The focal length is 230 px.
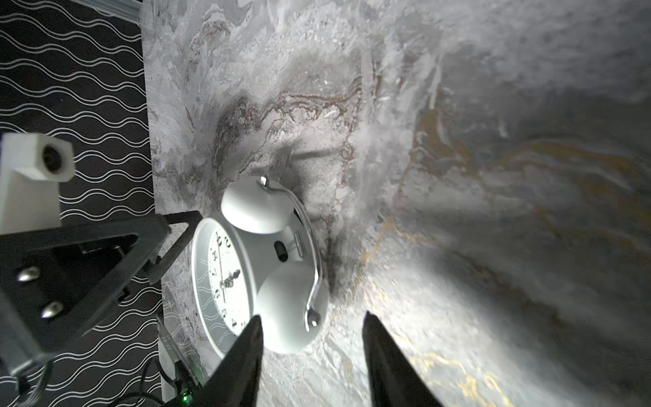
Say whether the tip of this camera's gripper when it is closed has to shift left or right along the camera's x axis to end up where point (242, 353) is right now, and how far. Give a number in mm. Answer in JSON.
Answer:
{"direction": "left", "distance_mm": 23}

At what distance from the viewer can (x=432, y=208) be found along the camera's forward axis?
111mm

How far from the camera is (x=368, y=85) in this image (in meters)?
0.131

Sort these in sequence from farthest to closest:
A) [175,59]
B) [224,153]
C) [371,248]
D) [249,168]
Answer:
[175,59], [224,153], [249,168], [371,248]

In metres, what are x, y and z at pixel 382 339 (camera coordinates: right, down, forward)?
(0.023, 0.045, 0.078)

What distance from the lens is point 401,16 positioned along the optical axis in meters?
0.116

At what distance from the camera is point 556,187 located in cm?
8.1

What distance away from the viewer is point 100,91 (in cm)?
53.1

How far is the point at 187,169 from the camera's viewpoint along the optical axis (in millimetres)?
358

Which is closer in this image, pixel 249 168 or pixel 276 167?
pixel 276 167

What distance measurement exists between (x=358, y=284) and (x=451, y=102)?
0.105 metres

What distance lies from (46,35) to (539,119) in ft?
2.654

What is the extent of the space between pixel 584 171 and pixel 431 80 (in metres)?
0.065

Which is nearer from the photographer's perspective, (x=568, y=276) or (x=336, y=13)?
(x=568, y=276)

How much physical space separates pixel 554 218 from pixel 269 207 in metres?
0.129

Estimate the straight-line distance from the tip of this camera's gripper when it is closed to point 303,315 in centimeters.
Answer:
3.2

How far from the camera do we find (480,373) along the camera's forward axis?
0.332 feet

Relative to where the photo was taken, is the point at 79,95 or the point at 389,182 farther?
the point at 79,95

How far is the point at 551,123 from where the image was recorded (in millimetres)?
81

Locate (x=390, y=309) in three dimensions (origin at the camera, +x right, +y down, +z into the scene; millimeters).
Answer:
(43, 58, 130)

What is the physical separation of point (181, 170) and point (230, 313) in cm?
29.2

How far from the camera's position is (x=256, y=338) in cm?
7.8

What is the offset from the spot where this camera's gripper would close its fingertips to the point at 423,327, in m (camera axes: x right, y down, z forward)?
(0.055, 0.011, 0.022)

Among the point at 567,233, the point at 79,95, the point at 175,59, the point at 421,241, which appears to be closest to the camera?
the point at 567,233

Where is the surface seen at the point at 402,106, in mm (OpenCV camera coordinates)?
(45, -45, 118)

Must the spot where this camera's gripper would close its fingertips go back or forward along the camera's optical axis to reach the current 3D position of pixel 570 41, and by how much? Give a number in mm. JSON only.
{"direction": "back", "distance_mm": 18}

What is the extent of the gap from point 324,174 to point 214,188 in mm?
190
